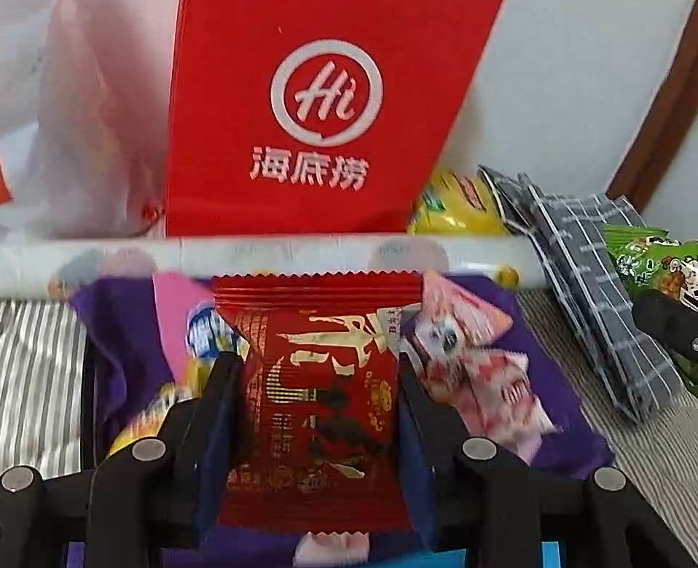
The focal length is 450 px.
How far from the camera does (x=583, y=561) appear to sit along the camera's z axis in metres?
0.058

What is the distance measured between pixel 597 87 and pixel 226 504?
25.36 inches

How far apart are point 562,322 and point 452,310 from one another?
202 millimetres

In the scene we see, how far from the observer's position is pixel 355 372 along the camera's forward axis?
10.1cm

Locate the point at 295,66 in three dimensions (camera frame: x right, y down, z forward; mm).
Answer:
(-36, -151, 285)

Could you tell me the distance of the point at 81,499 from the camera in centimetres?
6.5

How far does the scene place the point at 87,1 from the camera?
0.272 meters

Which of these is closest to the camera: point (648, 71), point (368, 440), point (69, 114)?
point (368, 440)

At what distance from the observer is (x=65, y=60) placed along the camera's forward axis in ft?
0.723

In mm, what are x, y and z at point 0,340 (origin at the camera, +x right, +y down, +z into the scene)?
(-242, 45, 243)

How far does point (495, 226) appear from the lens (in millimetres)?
490

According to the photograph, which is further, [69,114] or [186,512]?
[69,114]

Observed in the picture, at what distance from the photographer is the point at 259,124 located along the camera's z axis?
31.1 centimetres

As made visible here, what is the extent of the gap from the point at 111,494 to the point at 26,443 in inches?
8.58

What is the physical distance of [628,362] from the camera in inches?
14.39

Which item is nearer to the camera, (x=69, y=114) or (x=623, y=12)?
(x=69, y=114)

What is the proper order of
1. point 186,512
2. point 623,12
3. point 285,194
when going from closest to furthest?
1. point 186,512
2. point 285,194
3. point 623,12

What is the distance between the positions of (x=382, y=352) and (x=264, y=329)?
2.9 centimetres

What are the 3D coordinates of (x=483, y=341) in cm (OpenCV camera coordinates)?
(10.5, 4.6, 33.8)

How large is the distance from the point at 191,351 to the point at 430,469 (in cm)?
18.5

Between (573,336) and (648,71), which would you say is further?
(648,71)

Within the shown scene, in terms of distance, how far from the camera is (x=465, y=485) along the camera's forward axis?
0.245ft

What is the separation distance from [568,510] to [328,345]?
6.4 cm
